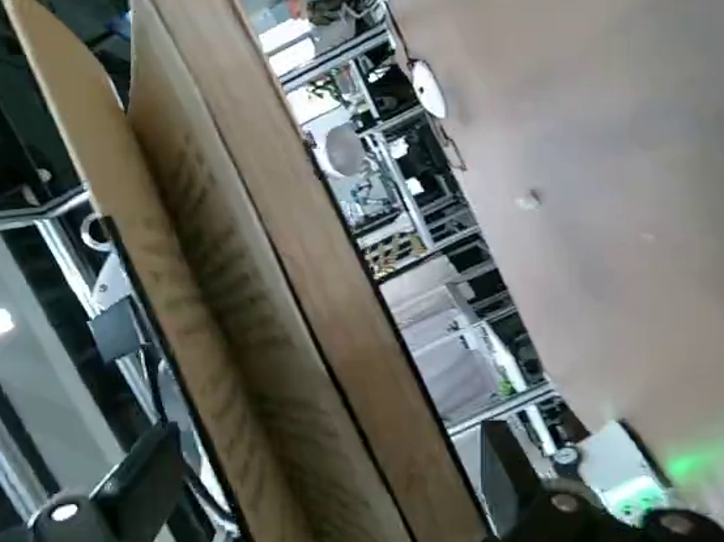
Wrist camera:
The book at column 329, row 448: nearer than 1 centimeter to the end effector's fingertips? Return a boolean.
False

